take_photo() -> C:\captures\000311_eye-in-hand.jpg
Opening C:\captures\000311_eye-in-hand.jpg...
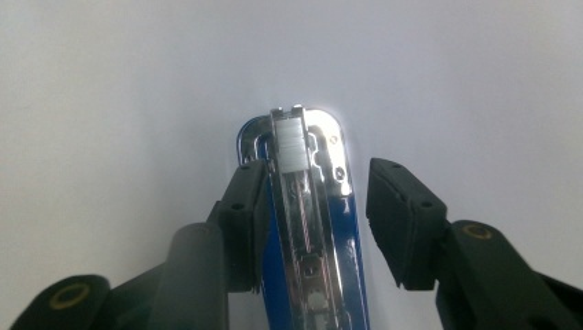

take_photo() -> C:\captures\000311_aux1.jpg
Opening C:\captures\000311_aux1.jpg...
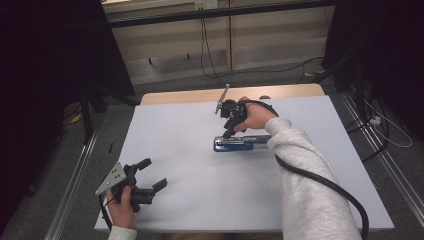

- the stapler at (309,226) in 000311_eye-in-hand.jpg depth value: 13.3 centimeters.
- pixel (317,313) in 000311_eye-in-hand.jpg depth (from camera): 12.7 centimeters.
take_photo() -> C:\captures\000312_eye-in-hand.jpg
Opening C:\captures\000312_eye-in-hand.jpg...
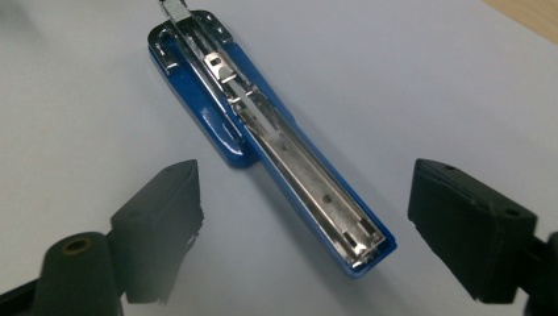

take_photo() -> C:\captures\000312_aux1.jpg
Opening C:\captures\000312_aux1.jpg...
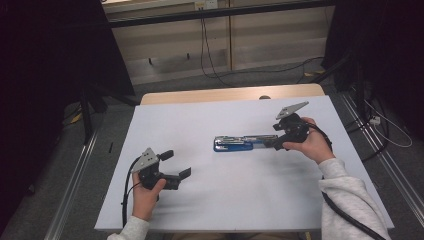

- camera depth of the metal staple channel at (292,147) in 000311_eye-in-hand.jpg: 13.4 centimeters.
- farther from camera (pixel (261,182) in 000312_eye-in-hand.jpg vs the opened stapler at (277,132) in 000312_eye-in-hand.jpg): Pixel (261,182) in 000312_eye-in-hand.jpg.
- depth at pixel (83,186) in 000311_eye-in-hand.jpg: 16.6 centimeters.
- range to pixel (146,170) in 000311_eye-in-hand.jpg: 16.7 centimeters.
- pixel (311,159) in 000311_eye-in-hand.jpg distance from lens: 14.6 centimeters.
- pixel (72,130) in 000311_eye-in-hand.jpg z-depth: 17.0 centimeters.
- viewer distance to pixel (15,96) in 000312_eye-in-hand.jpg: 20.5 centimeters.
